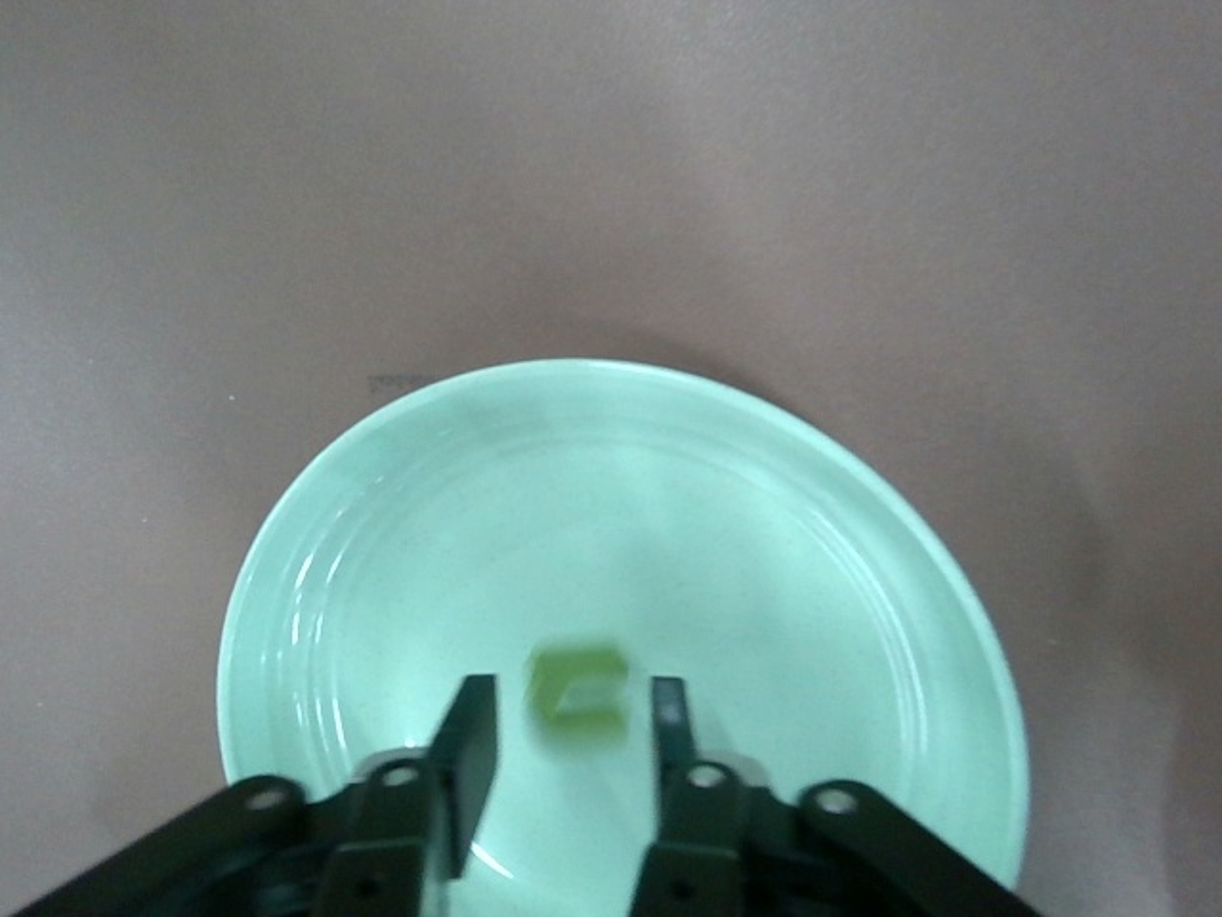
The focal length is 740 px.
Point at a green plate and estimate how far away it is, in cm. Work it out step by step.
Position in the image: (642, 511)
Edge pixels: (220, 668), (979, 605)
Span in the image = sqrt((979 - 220)^2 + (668 - 605)^2) = 762 px
Actual span ≈ 18.4 cm
Distance from the camera = focal length * actual span / span in the image = 740 * 18.4 / 762 = 17.9 cm
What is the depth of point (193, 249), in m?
0.203
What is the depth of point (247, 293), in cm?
20.2
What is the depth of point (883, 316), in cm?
17.2
